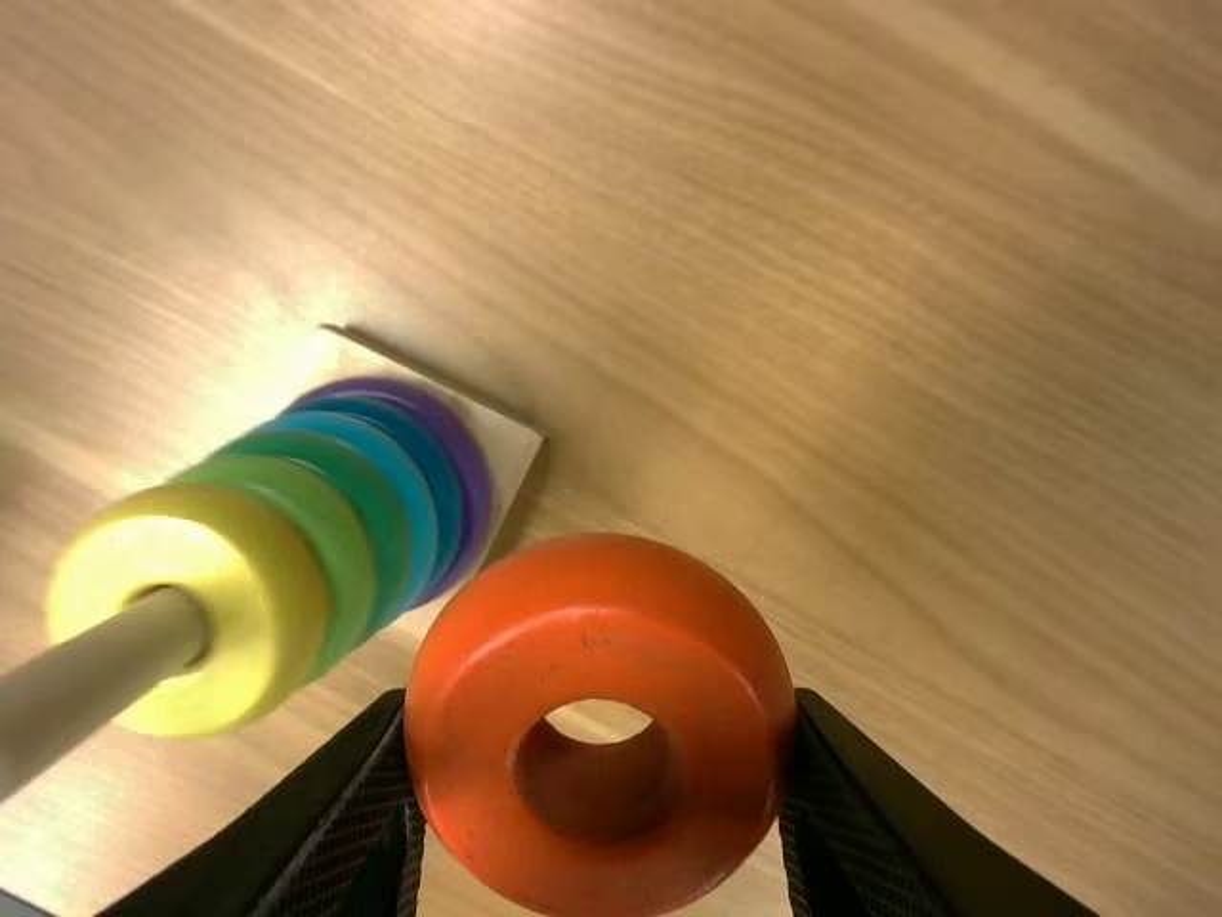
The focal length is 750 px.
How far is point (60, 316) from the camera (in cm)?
26.4
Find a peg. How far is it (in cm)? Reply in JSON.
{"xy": [98, 679], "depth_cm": 10.7}
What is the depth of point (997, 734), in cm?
28.2
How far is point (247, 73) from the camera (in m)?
0.249
